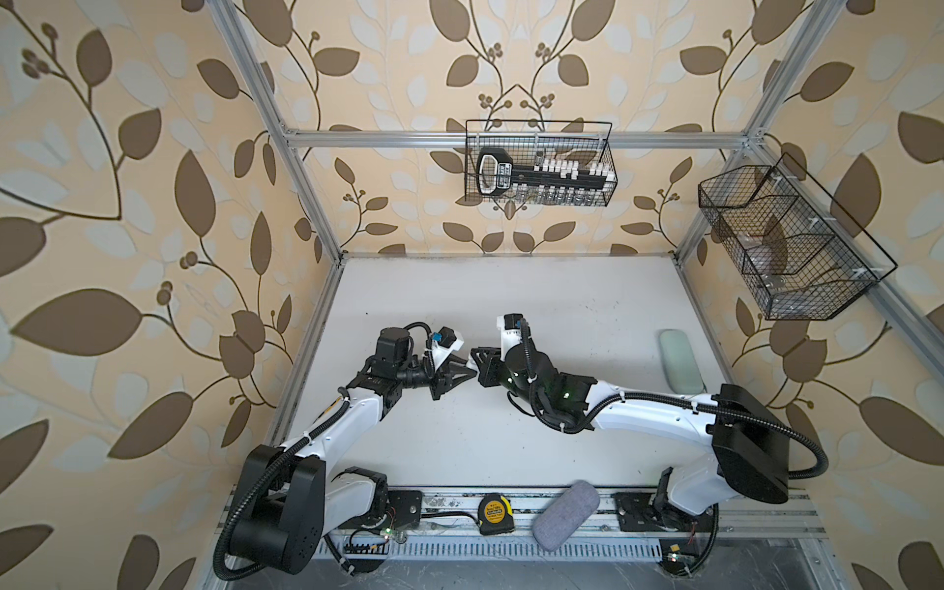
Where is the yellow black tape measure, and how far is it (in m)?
(495, 512), 0.724 m
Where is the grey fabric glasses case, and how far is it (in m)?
(563, 518), 0.709 m
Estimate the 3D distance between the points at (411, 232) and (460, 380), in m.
0.599
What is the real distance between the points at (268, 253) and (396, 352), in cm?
50.1
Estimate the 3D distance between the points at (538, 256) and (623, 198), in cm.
32.4
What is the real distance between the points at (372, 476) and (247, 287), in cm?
49.1
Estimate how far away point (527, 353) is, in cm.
55.6
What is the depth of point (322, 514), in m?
0.446
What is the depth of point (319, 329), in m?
1.073
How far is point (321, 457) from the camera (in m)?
0.454
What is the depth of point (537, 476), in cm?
80.0
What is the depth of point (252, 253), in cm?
84.0
